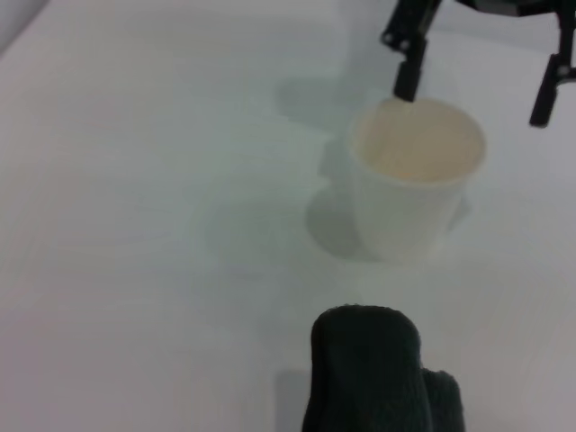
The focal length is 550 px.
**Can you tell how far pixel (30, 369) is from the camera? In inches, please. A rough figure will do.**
Somewhere near 12 inches.

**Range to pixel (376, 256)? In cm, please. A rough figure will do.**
Depth: 34 centimetres.

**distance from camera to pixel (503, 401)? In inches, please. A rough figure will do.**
I'd estimate 11 inches.

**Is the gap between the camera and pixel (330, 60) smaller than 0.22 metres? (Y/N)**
N

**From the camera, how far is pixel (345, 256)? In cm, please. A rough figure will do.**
Its depth is about 34 centimetres.

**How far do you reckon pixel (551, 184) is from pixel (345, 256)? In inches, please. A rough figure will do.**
That's roughly 6 inches.

